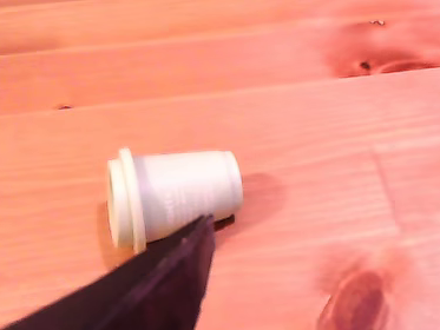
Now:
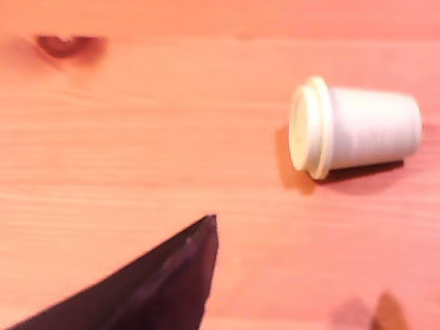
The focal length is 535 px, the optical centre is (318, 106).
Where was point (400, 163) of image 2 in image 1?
[230, 219]
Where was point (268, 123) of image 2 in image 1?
[90, 198]
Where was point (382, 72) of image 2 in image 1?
[213, 124]
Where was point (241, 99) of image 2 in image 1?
[60, 176]
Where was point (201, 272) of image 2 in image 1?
on the gripper
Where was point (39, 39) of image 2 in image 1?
out of view
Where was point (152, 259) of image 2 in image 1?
on the gripper
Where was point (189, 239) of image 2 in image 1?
on the gripper
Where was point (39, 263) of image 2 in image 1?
out of view
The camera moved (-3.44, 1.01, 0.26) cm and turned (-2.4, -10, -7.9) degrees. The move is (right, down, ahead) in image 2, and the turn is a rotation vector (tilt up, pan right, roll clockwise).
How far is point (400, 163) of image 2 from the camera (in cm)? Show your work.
Same point in image 1: (230, 219)
Lens distortion: small
Without the rotation = (230, 219) rotated by (2.4, 10, 7.9) degrees = (311, 188)
Disparity in x = 311 - 400 = -89 px
Pixels from centre = 311 - 318 = -7 px
Depth = (focal length * move right - pixels from centre * move ahead) / disparity = (535 * (-3.44) - (-7) * 0.26) / (-89) = (-1840.4 - (-1.82)) / (-89) = -1838.58 / (-89) = 20.7 cm
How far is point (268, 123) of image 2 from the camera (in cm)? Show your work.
Same point in image 1: (90, 198)
Lens distortion: small
Without the rotation = (90, 198) rotated by (2.4, 10, 7.9) degrees = (186, 147)
Disparity in x = 186 - 268 = -82 px
Pixels from centre = 186 - 318 = -132 px
Depth = (focal length * move right - pixels from centre * move ahead) / disparity = (535 * (-3.44) - (-132) * 0.26) / (-82) = (-1840.4 - (-34.32)) / (-82) = -1806.08 / (-82) = 22.0 cm
